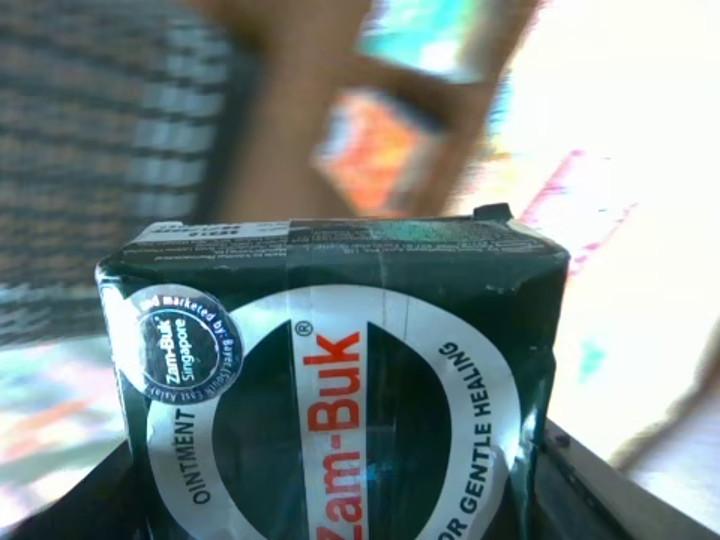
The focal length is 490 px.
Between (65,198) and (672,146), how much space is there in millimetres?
428

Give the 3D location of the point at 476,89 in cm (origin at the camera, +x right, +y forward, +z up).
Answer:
(5.9, 25.4, 9.3)

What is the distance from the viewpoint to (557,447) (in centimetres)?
7.1

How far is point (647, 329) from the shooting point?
157 mm

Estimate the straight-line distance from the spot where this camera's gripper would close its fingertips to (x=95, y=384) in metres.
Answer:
1.08

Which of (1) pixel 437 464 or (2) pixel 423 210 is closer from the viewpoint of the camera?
(1) pixel 437 464

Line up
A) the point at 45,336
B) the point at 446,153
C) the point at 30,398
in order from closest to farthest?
the point at 446,153, the point at 45,336, the point at 30,398

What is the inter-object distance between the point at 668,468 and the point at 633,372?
1.92 inches

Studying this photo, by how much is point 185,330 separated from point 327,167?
0.26 metres

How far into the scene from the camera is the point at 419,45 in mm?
245

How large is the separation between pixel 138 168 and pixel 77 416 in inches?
32.24

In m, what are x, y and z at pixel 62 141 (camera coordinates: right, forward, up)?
(-0.241, 0.372, 0.104)

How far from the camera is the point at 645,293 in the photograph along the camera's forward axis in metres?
0.16

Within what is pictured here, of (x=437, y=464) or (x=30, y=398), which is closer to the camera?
(x=437, y=464)

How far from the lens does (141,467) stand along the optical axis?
0.07 meters

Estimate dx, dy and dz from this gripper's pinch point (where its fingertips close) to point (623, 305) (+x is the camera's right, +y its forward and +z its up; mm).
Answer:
(91, 67, 23)

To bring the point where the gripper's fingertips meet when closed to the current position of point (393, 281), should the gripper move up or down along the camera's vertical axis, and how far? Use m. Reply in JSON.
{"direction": "up", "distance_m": 0.033}

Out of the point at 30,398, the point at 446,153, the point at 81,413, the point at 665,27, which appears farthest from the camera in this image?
the point at 81,413

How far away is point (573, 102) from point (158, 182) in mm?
372

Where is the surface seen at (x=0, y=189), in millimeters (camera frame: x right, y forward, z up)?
(-290, 367, 65)

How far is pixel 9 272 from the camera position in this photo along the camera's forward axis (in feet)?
1.34

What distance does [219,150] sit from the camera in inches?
18.32

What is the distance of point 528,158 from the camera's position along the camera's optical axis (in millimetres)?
197

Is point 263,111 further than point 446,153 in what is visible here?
Yes

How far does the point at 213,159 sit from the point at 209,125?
37mm

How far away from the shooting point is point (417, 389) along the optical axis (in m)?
0.07

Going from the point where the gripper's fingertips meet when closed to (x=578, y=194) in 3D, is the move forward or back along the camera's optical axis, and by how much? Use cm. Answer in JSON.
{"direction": "forward", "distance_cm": 8.4}
